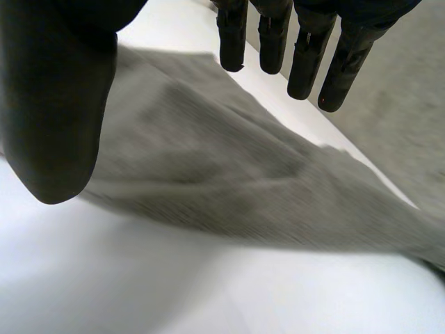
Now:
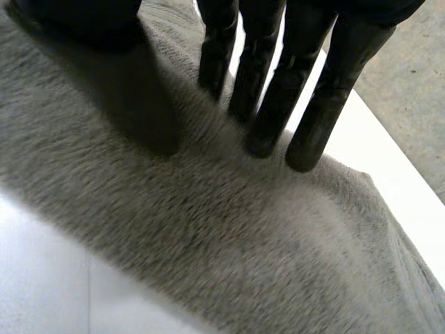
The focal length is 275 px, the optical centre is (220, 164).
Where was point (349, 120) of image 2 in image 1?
[270, 87]
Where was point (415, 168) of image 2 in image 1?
[322, 114]
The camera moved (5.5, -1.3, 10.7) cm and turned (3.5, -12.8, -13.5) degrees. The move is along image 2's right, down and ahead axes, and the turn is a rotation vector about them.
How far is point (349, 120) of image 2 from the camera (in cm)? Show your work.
Same point in image 1: (270, 87)
Lens distortion: small
With the camera's turn undone = (270, 87) rotated by (-3.5, 12.8, 13.5) degrees = (352, 122)
Shift in x = 352 - 349 = 3 px, too small to triangulate
Depth by eye: about 44.4 cm
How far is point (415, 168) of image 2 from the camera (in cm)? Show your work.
Same point in image 1: (322, 114)
Lens distortion: small
With the camera's turn undone = (322, 114) rotated by (-3.5, 12.8, 13.5) degrees = (406, 162)
Shift in x = 406 - 415 = -9 px, too small to triangulate
Depth by eye: about 49.4 cm
